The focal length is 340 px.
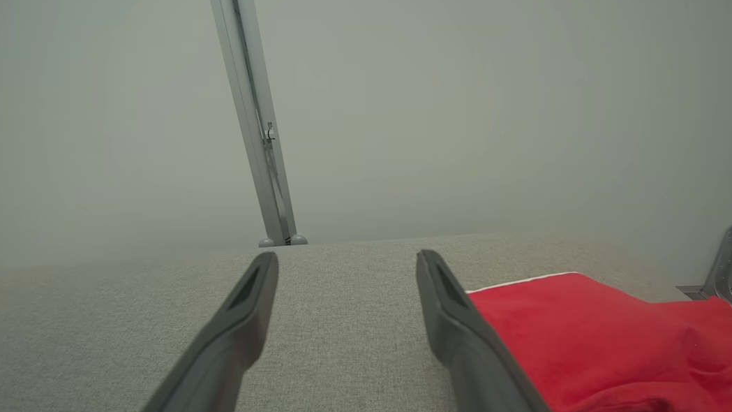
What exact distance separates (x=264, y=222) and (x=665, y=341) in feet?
2.298

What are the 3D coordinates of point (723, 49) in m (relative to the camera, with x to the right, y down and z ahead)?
(0.619, -0.270, 0.597)

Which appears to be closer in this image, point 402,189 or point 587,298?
point 587,298

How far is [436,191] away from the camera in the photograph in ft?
2.425

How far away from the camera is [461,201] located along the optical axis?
74.7 centimetres

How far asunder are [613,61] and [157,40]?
0.827 m

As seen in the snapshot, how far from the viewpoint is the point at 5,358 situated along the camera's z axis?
0.987ft

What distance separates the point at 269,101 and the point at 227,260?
1.142 feet

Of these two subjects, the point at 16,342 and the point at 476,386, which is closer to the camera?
the point at 476,386

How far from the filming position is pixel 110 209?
761mm

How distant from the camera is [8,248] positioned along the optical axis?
0.809 meters

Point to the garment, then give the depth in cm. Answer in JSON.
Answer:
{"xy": [630, 343], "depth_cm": 21.3}

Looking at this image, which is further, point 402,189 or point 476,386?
point 402,189

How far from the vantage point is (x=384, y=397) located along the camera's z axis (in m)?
0.252

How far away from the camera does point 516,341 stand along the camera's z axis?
8.84 inches

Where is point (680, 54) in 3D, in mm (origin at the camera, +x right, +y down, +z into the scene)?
(545, -263, 605)

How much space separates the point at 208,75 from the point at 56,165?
0.430m

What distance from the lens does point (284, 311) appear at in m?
0.344
